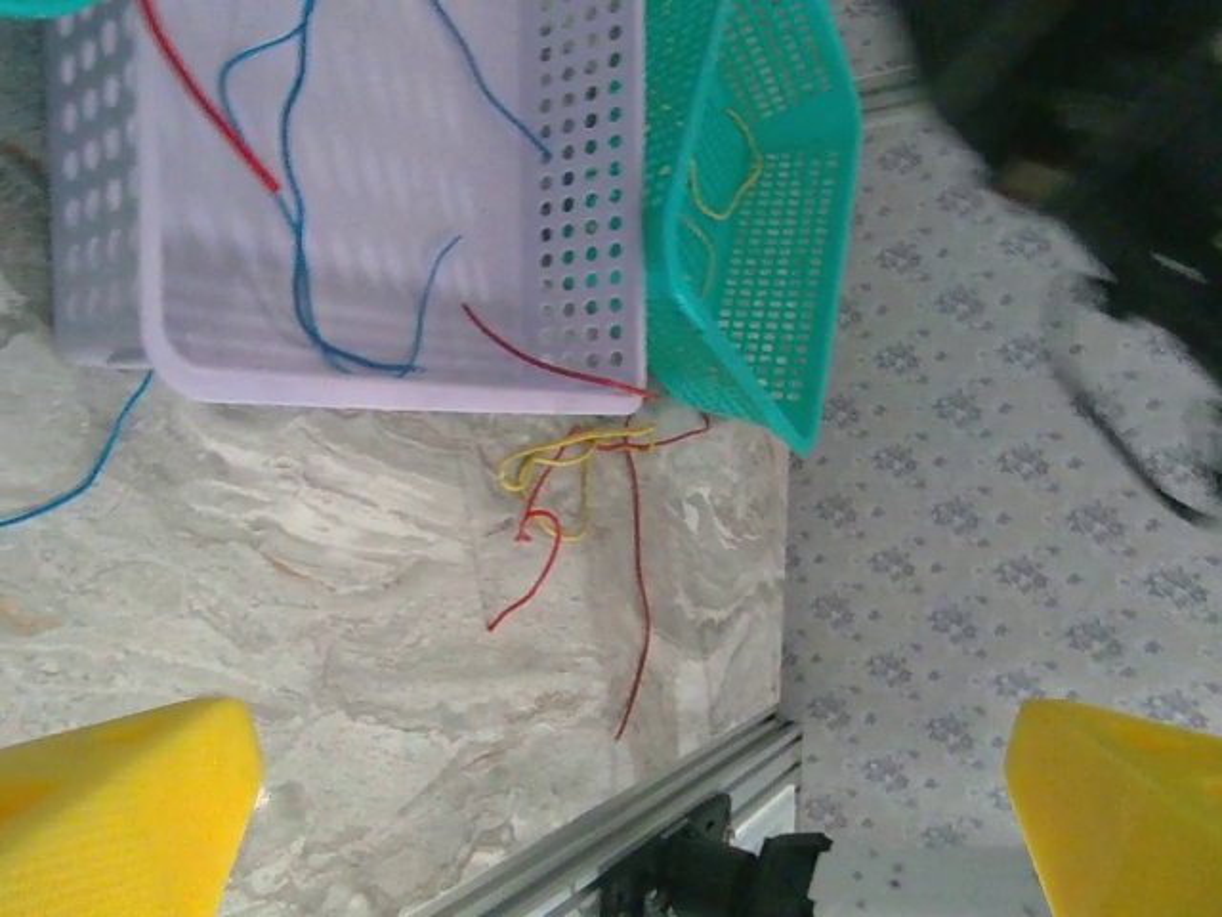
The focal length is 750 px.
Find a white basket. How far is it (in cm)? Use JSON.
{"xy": [128, 300], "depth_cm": 20.6}
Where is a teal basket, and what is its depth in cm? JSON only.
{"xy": [753, 148], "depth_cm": 68.7}
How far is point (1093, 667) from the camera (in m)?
0.728
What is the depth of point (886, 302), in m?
0.857
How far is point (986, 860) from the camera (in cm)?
76.6
